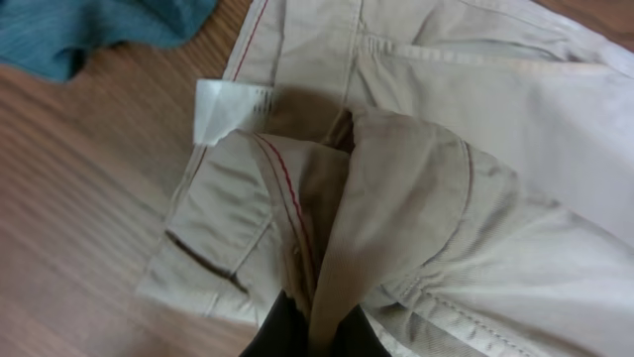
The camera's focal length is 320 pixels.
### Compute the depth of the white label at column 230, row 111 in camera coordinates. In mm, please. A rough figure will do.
185

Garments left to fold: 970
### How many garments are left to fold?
There are 970 garments left to fold.

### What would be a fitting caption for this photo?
A dark gripper reaches into a crumpled beige garment lying on a wooden surface.

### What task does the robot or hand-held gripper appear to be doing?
Handling or folding clothes

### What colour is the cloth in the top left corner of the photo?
Blue-teal

